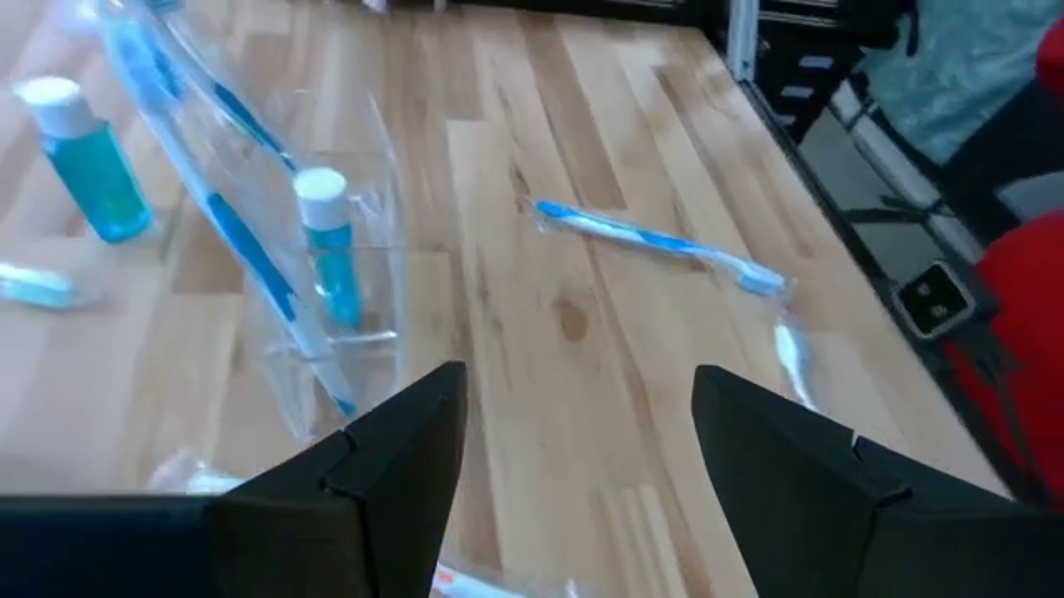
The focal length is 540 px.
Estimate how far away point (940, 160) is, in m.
2.06
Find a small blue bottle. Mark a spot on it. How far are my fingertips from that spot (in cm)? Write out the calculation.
Where the fingertips would meet: at (585, 397), depth ≈ 11.0 cm
Small blue bottle: at (83, 151), depth ≈ 27.4 cm
Forward = object depth - fingertip depth = 27.4 - 11.0 = 16.4 cm
Right of the fingertips ≈ -24.3 cm
Down from the fingertips ≈ -9.7 cm
Straight-line distance = √(forward² + right² + down²) = √(16.4² + (-24.3)² + (-9.7)²) = 30.9 cm
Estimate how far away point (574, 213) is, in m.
0.40
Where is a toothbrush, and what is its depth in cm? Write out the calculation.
Pixel: (758, 279)
Opposite edges: (540, 201), (786, 289)
Size in the image = √((786 - 540)² + (289 - 201)²) = 261 px
Actual size ≈ 18.8 cm
Distance from the camera = focal length · actual size / size in the image = 540 · 18.8 / 261 = 38.9 cm
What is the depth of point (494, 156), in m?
0.43
